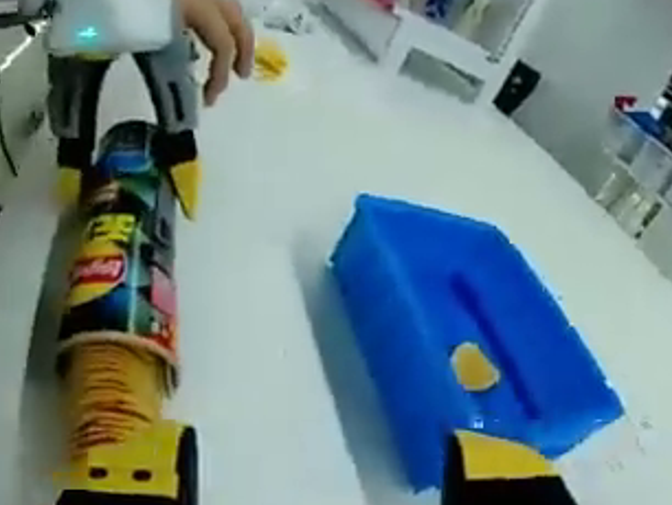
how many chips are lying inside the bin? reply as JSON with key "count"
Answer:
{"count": 1}
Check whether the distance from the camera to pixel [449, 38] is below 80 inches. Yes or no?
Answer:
yes
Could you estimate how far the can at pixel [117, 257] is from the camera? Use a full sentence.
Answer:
The range from the camera to the can at pixel [117, 257] is 8.8 inches.
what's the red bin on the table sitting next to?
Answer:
The bin is blue, not red, and it's next to the can of chips.
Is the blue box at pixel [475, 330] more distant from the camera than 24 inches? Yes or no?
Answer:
no
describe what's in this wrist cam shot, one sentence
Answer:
A robot workspace on a white table, with a gripper at a tube of snack chips, a plastic bin beside it, and a person's hand in the background.
